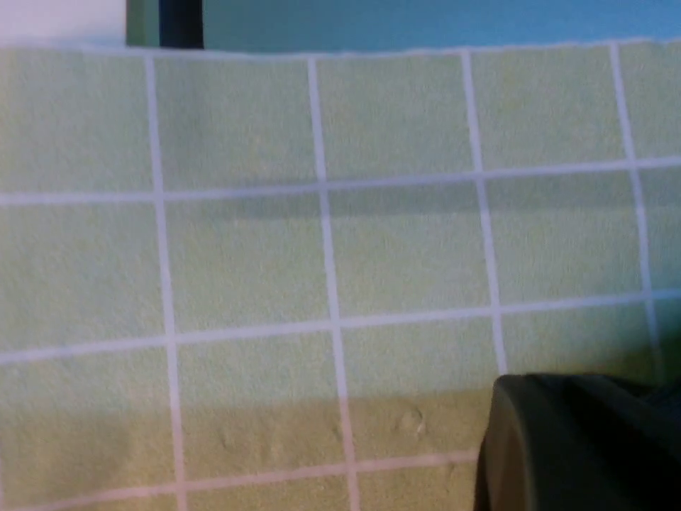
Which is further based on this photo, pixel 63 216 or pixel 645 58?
pixel 645 58

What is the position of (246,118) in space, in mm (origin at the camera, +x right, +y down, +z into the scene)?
(-28, -40, 187)

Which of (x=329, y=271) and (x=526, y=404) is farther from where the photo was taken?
(x=329, y=271)

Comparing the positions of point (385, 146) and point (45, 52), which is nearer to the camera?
point (45, 52)

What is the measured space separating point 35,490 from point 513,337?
13.8 centimetres

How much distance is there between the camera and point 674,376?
0.196 metres

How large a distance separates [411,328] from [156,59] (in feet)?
0.349

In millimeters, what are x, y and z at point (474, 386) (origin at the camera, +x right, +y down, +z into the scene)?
(38, 38, 187)

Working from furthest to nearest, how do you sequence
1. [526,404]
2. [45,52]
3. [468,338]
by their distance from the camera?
[468,338]
[45,52]
[526,404]

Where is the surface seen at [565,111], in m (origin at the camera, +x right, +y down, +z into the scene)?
(0.069, -0.044, 0.202)

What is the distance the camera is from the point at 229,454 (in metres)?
0.176

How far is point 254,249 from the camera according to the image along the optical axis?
184 millimetres

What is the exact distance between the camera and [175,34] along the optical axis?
188 mm

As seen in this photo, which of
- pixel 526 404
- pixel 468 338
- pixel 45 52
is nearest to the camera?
pixel 526 404

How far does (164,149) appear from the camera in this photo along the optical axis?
0.180 metres

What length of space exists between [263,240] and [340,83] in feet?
0.173

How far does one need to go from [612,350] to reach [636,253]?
30 millimetres

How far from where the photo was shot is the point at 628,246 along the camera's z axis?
199 mm

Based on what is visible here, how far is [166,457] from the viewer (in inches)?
6.83

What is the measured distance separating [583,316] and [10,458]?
6.46 inches

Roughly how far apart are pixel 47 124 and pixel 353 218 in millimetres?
88

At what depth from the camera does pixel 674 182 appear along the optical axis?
0.203m

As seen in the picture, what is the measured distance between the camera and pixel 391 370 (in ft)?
0.607
